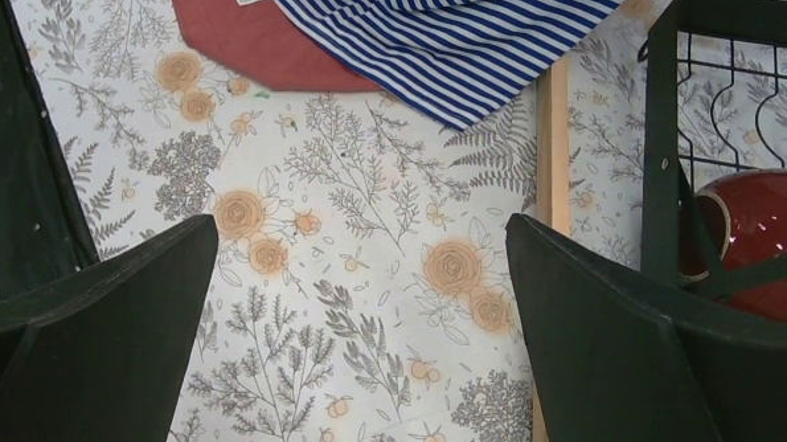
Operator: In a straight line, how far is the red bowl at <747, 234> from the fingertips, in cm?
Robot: 27.8 centimeters
